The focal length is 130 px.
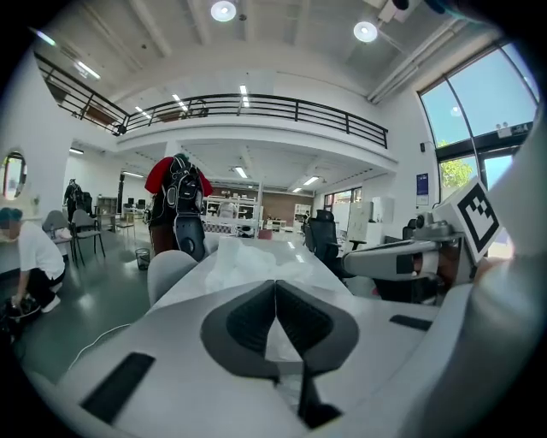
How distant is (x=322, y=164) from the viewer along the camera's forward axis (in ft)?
12.092

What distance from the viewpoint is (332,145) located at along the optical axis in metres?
2.377

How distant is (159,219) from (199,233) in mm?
398

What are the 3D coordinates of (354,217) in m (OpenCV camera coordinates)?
(2.559, -0.025, 3.719)

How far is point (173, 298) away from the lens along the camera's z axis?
0.971 feet

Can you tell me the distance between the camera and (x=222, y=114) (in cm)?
245.2

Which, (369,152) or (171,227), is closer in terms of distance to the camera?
(171,227)

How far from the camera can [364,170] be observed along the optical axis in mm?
3482

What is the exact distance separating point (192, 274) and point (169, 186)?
0.875m

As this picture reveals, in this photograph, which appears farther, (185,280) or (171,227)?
(171,227)

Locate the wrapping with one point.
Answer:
(243, 256)

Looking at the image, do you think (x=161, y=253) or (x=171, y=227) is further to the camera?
(x=171, y=227)

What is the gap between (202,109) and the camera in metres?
2.415

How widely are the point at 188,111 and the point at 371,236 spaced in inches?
228.32

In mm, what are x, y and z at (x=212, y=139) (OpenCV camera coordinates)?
(-1295, -1664, 2332)

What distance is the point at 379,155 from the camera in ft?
7.979

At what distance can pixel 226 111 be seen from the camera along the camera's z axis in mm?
2447

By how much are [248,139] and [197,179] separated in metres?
1.714
